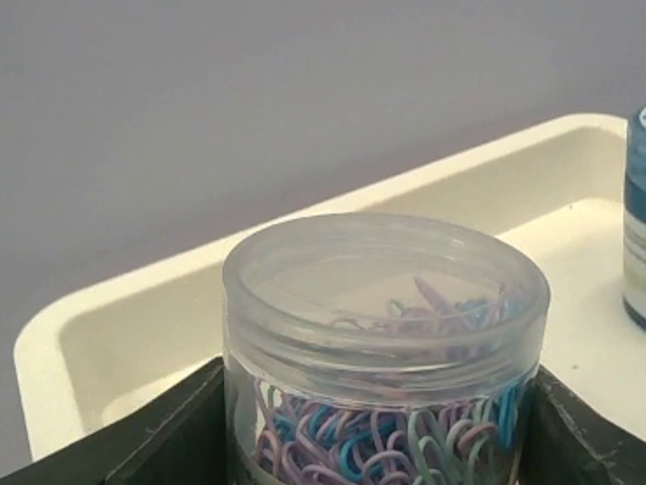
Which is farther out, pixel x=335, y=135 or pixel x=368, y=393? Pixel x=335, y=135, by depth.
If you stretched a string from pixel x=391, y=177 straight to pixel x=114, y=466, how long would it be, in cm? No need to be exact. Just about 23 cm.
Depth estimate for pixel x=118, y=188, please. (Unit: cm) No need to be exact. Its depth is about 26 cm.
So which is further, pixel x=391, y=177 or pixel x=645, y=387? Pixel x=391, y=177 is the farther one.
